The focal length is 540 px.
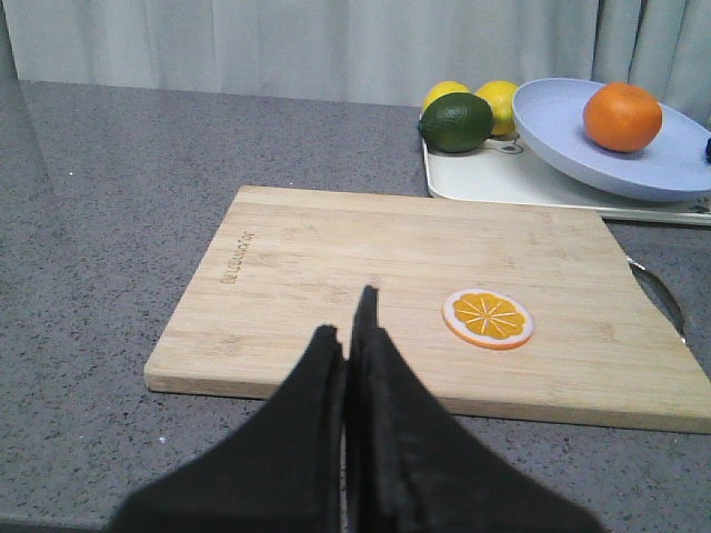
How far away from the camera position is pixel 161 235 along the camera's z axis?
1.505ft

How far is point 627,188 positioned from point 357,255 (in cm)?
26.7

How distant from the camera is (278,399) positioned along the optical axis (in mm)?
88

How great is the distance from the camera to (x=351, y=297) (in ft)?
1.228

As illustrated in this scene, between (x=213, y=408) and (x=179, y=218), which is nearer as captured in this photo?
(x=213, y=408)

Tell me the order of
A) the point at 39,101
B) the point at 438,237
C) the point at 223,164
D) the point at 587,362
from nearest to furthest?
the point at 587,362
the point at 438,237
the point at 223,164
the point at 39,101

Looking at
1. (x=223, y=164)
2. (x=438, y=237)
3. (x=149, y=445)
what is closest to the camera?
(x=149, y=445)

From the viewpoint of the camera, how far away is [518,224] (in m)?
0.471

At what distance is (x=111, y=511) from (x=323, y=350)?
0.681 feet

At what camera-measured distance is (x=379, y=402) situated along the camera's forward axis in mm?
88

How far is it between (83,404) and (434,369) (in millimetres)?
199

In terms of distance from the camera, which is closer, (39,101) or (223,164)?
(223,164)

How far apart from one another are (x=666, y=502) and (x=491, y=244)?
21.6cm

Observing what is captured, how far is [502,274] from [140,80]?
62.2cm

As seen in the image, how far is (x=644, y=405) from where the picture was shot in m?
0.306

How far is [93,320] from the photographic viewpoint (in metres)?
0.365

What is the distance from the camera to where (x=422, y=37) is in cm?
74.4

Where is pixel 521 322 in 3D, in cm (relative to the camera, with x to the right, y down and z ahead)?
(10.7, 5.2, 35.3)

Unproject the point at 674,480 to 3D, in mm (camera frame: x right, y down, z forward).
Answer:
(164, 123, 282)

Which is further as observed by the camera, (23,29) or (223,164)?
(23,29)

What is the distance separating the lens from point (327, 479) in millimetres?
72

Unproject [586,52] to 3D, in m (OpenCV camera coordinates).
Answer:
(0.305, -0.251, 0.729)

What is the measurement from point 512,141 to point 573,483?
1.571 feet
